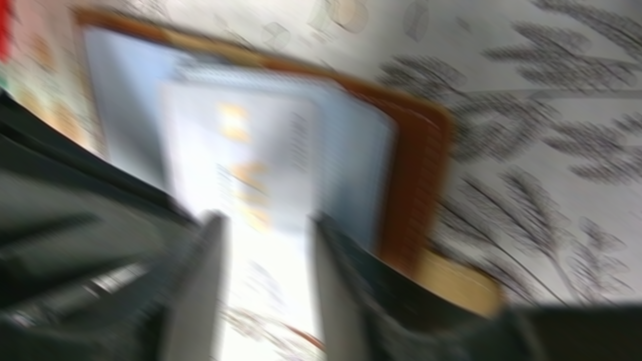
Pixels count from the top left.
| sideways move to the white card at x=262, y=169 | Left 0.002 metres. |
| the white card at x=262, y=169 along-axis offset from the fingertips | 0.014 metres. |
